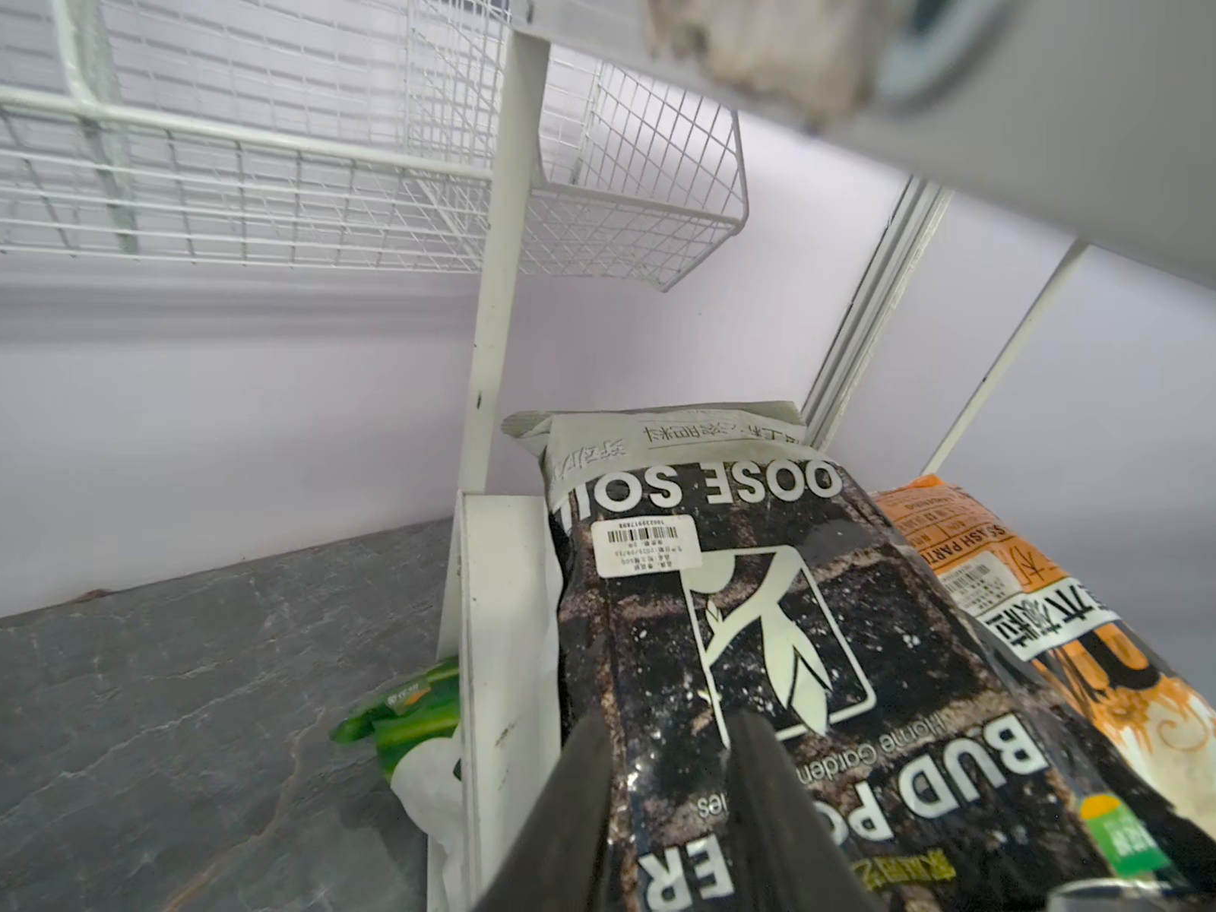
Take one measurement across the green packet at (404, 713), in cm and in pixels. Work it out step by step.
Physical size ≈ 3.2 cm
Opposite edges: (387, 688), (424, 741)
Size in the image = √((424 - 387)² + (741 - 688)²) = 65 px
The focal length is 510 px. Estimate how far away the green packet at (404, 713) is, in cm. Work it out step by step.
Distance from the camera = focal length × physical size / size in the image = 510 × 3.2 / 65 = 25.1 cm
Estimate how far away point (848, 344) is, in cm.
66.2
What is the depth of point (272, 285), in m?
0.298
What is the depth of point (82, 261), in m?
0.249
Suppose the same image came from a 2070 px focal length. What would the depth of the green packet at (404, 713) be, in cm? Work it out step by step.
Distance from the camera = focal length × physical size / size in the image = 2070 × 3.2 / 65 = 101.9 cm
